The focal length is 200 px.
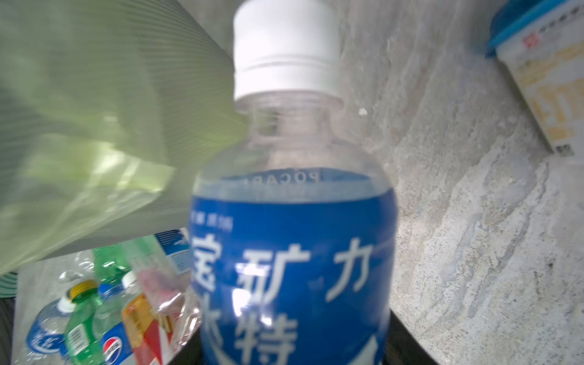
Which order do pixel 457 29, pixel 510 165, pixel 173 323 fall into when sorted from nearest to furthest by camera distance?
pixel 510 165, pixel 457 29, pixel 173 323

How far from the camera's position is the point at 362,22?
226 mm

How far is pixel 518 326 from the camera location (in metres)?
0.16

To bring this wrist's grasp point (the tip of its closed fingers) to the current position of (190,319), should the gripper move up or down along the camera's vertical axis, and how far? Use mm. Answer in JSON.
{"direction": "down", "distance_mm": 82}

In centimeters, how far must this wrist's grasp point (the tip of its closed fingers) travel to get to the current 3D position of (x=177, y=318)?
23.1

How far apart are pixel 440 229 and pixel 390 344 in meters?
0.16

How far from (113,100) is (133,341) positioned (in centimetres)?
27.8

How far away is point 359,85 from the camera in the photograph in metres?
0.22

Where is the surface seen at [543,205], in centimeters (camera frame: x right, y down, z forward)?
(19.3, 1.9, 16.3)

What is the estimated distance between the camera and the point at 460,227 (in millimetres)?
181

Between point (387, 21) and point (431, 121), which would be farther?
point (387, 21)

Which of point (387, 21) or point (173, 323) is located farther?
point (173, 323)

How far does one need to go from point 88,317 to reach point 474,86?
1.798ft

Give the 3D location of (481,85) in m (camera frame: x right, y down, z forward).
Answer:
(0.161, -0.079, 0.183)

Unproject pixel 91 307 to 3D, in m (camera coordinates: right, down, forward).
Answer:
(-0.316, 0.181, 0.311)

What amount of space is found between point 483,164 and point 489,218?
0.04 meters

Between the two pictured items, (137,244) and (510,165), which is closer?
(510,165)

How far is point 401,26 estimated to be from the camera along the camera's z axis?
211mm

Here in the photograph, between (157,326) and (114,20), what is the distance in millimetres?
277

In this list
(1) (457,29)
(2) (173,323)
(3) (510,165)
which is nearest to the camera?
(3) (510,165)

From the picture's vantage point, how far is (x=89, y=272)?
13.60 inches

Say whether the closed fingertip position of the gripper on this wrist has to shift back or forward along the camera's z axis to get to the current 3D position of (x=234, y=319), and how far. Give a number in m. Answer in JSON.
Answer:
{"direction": "back", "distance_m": 0.046}

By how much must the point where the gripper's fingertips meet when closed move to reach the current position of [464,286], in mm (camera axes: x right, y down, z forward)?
(142, 36, 83)

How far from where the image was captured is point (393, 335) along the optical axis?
6.5cm

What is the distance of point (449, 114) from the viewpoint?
19.1 centimetres

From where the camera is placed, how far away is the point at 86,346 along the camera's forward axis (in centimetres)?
27.9

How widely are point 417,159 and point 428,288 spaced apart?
111 mm
